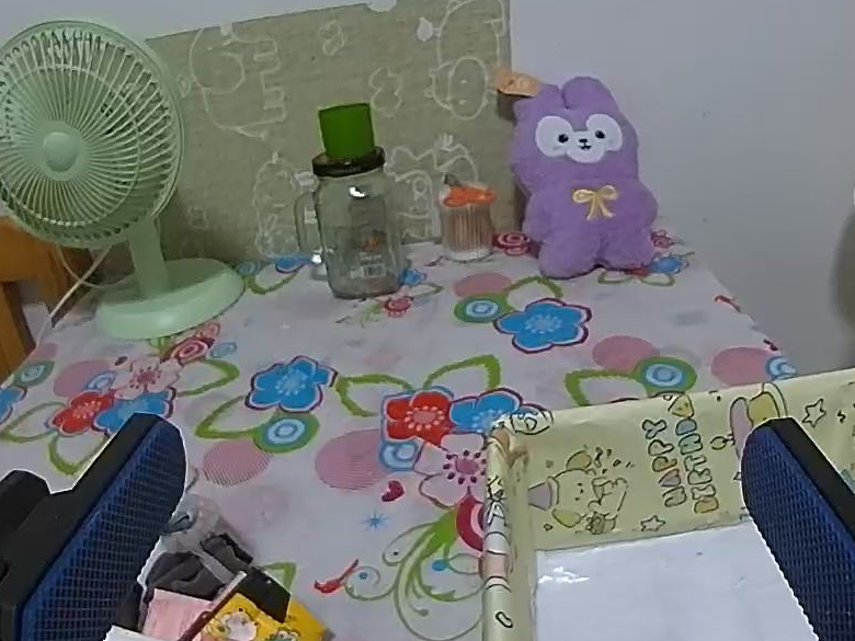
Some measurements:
If someone looks at a mirrored copy of this photo, which side, left or right, should they search for the purple plush?
A) right B) left

B

Which image half, right or left, should the arm drop a lid in so it is on the other side from the purple plush?
A) right B) left

B

